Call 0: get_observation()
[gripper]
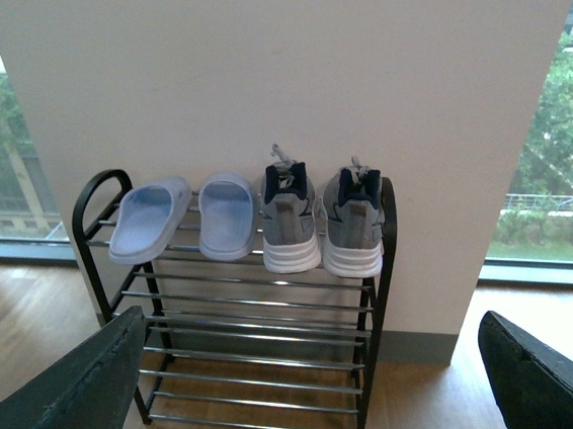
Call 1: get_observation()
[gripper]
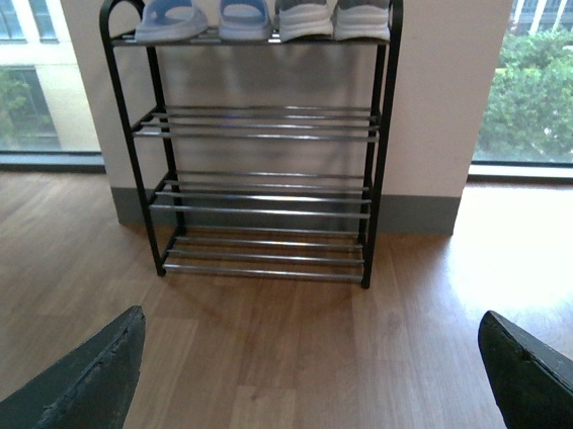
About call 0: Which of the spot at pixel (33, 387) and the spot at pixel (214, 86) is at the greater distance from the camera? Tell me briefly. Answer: The spot at pixel (214, 86).
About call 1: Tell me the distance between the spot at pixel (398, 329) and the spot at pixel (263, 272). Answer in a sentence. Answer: It's about 0.327m.
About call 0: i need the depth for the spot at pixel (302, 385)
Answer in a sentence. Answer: The depth is 0.915m.
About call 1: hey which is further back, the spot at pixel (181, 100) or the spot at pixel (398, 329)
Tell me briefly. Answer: The spot at pixel (181, 100).
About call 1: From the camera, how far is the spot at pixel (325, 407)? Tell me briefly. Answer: Looks like 0.672m.
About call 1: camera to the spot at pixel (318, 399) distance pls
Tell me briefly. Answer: Approximately 0.686m.
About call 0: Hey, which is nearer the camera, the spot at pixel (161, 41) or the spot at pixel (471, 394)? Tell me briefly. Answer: The spot at pixel (161, 41).
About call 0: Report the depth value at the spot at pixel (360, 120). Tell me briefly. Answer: About 0.607m from the camera.
